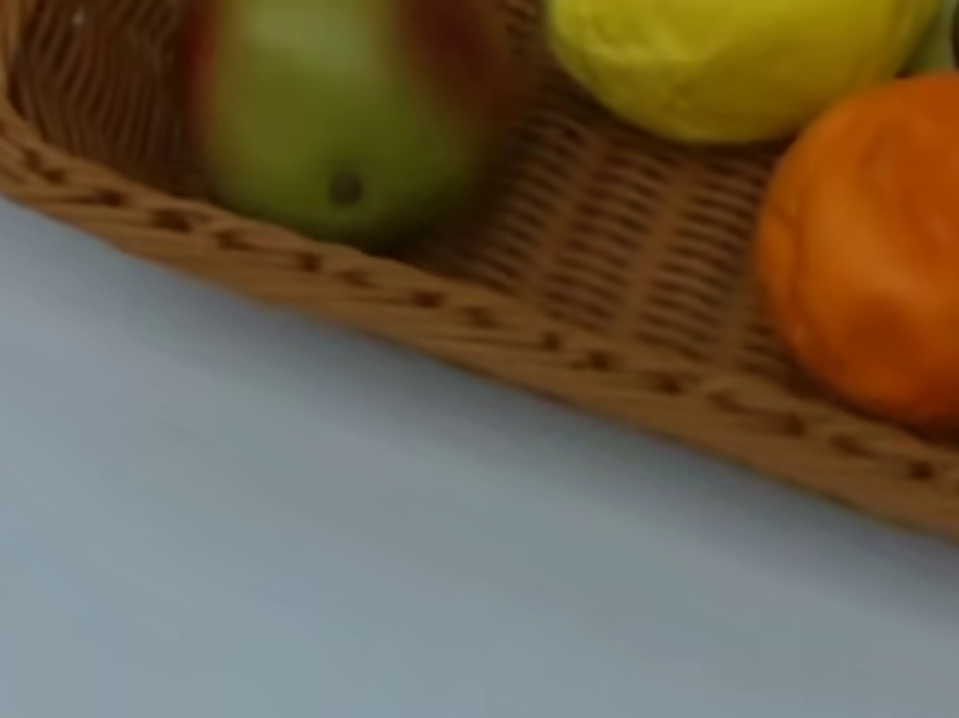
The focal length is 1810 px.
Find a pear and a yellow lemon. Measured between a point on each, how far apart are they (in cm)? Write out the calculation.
Pear: pixel (342, 55), depth ≈ 36.0 cm
Yellow lemon: pixel (725, 1), depth ≈ 38.3 cm
Gap across the image ≈ 8.0 cm
Depth gap = 38.3 - 36.0 = 2.3 cm
Total distance = √(gap across the image² + depth gap²) = √(8.0² + 2.3²) = 8.3 cm
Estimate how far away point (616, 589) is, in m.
0.405
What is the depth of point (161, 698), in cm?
39.1
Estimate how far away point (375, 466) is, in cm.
41.4
